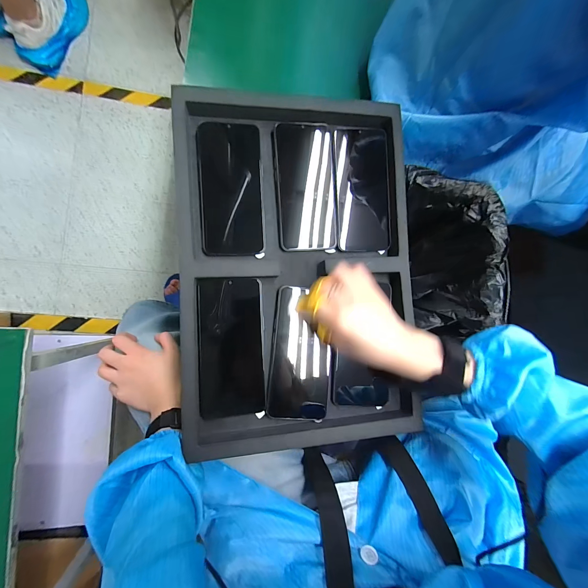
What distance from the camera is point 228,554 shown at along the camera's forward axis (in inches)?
13.69

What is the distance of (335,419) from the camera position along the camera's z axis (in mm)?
351

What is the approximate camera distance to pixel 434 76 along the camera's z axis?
0.402 meters

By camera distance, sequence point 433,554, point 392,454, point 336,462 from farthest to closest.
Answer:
point 336,462, point 392,454, point 433,554

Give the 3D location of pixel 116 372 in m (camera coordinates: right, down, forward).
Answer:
(-0.249, 0.111, 0.387)

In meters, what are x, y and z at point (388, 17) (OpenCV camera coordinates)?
(0.148, -0.435, 0.433)

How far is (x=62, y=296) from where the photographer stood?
0.834 m

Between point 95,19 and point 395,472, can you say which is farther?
point 95,19

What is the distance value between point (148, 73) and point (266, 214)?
963mm

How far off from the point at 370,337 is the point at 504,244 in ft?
1.002

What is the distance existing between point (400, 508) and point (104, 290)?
92.3 centimetres

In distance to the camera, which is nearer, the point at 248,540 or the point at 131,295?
the point at 248,540

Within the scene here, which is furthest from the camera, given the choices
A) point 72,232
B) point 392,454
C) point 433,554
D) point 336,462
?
point 72,232

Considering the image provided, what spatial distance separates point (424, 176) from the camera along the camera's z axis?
414mm

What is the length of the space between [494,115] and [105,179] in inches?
40.07

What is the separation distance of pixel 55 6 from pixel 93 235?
672 millimetres

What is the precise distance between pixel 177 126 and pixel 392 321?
1.078 feet

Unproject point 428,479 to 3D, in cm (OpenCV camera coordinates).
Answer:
(18.3, 25.1, 37.3)

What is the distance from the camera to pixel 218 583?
0.347 metres

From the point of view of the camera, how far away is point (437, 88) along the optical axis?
405mm

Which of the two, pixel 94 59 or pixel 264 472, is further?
pixel 94 59

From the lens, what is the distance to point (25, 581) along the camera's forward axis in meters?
0.664

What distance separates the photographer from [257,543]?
339mm
